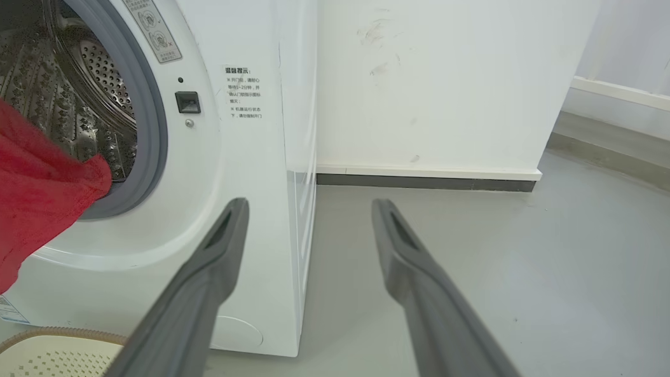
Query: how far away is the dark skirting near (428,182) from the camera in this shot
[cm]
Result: 103.9 cm
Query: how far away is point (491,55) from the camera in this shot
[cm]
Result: 82.5 cm
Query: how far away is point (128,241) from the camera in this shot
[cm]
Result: 42.1 cm
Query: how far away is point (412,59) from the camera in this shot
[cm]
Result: 84.1 cm
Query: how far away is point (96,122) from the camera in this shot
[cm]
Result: 66.9 cm
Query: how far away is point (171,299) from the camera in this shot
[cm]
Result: 6.6 cm
